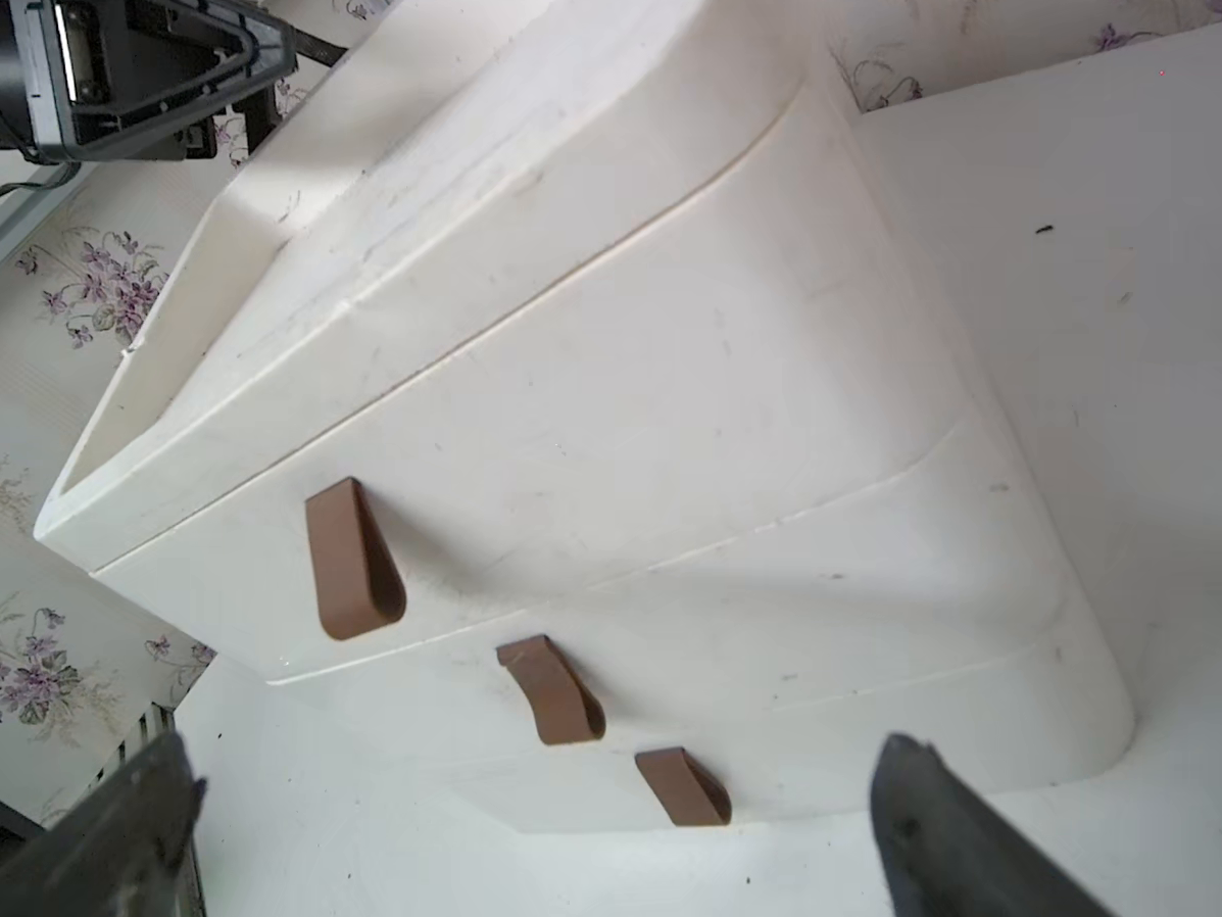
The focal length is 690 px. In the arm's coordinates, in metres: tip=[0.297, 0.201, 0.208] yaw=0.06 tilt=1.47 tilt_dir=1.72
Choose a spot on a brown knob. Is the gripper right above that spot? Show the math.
Brown knob: pixel (356, 583)
Spot straight below the gripper: below the picture
Error right in the picture ≈ -0.045 m
Error up in the picture ≈ 0.052 m
Picture right, in the arm's axes = (cos(yaw), sin(yaw)) = (cos(0.06), sin(0.06)) = (0.998, 0.060)
Picture up, in the arm's axes = (-sin(yaw), cos(yaw)) = (-0.060, 0.998)
Move = error right · picture right + error up · picture up = -0.045 · (0.998, 0.060) + 0.052 · (-0.060, 0.998) = (-0.048, 0.049) m
Goal = tip + move = (0.297, 0.201) + (-0.048, 0.049) = (0.249, 0.250) m
Distance to move = √((-0.048)² + 0.049²) = 0.069 m
Lined up (within 0.02 m)? 0.069 ≥ 0.02, so no
